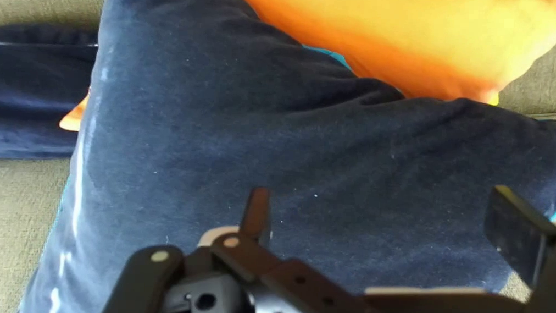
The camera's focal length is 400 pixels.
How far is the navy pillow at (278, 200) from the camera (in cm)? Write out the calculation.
True size ≈ 31.7 cm
Edge pixels: (77, 141), (509, 269)
Apparent size = √((509 − 77)² + (269 − 141)²) = 451 px
Depth = focal length × true size ÷ apparent size = 400 × 31.7 ÷ 451 = 28.1 cm
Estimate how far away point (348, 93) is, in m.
0.281
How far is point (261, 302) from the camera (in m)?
0.093
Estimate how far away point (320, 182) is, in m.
0.262
